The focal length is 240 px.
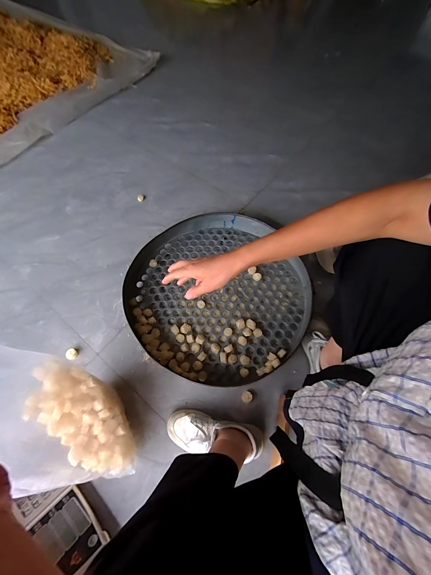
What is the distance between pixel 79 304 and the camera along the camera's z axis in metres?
0.812

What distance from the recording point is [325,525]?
0.284 m

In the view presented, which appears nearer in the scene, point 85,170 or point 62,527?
point 62,527

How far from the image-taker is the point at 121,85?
1.404m

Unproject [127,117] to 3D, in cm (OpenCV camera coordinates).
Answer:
(-46.3, -89.2, 127.2)

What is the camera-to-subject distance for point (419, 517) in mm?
162

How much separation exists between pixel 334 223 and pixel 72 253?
0.893 metres

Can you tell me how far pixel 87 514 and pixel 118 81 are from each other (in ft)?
6.363

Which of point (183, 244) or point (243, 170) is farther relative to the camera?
point (243, 170)

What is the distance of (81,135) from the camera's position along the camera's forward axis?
46.76 inches

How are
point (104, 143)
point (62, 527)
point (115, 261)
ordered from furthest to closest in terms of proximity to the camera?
point (104, 143), point (115, 261), point (62, 527)

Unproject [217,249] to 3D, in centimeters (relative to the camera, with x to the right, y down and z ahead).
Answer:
(0.9, -14.4, 90.9)

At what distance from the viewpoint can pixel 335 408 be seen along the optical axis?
347mm

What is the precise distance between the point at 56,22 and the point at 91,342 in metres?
2.412

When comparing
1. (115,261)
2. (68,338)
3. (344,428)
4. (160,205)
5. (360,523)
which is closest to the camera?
(360,523)

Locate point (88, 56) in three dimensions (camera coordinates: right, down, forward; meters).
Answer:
(-0.771, -1.405, 1.477)

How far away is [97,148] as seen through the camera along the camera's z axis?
1.143 m

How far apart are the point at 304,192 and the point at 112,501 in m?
1.192

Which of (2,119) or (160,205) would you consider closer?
(160,205)

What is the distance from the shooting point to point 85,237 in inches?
36.45

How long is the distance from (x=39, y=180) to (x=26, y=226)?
0.785ft

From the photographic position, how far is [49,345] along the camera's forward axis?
745mm

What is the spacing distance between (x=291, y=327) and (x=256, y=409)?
264mm
